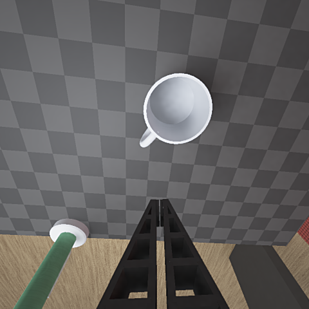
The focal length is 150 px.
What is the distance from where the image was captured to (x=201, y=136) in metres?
0.288

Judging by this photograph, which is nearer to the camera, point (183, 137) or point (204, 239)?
point (183, 137)

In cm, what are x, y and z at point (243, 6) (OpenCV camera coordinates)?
(12.3, -20.6, 20.2)

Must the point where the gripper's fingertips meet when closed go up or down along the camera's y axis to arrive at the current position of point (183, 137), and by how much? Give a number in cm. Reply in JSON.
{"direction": "up", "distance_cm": 6.3}

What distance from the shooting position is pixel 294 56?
0.225 meters

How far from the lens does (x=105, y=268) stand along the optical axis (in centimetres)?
186.0

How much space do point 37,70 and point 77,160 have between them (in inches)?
6.41

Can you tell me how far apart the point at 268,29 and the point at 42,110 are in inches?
15.06

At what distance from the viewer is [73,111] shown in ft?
0.898

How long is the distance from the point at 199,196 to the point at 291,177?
0.212 m

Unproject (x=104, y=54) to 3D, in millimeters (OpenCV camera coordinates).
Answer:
(-75, -153, 233)

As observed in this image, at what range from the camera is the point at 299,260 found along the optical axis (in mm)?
1763

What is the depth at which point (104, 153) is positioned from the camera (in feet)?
1.015

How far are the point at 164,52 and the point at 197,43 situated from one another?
52 mm

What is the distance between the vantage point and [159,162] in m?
0.316

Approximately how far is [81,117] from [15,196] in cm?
26.6

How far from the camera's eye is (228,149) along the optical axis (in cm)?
29.8

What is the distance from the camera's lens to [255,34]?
0.215 m

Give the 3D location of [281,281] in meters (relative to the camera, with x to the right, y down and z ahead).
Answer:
(0.922, 0.919, 1.044)

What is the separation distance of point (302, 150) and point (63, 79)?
472 millimetres

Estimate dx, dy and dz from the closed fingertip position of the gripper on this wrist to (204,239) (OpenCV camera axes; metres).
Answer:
(0.143, 0.207, 0.310)
